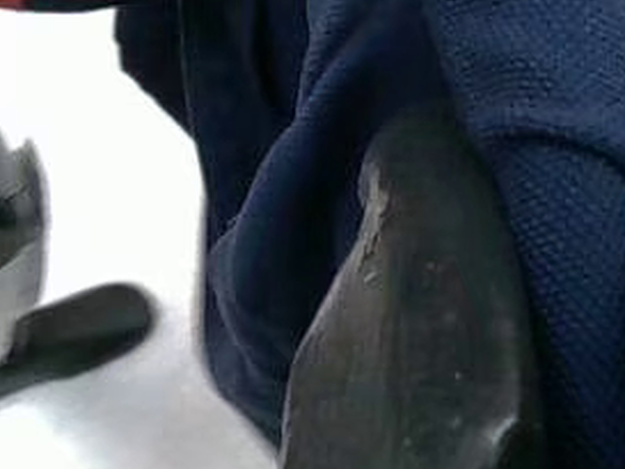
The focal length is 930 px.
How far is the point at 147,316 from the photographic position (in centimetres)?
84.9

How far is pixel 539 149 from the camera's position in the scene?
0.203ft

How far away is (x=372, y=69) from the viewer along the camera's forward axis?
85mm

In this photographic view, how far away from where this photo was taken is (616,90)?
0.06m

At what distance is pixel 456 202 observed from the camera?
0.203 ft

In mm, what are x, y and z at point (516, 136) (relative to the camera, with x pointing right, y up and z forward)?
(14, 7, 63)

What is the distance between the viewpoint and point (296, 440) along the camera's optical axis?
0.06 m

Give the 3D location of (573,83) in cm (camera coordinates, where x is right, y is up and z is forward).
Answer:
(1.8, 1.1, 6.3)

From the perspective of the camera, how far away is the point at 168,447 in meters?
0.82

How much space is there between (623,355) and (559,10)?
0.98 inches

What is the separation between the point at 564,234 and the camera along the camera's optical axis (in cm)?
6.0

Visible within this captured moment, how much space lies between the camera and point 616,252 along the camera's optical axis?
0.196 ft

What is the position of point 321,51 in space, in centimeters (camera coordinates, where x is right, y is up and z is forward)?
(0.1, 1.8, 9.3)
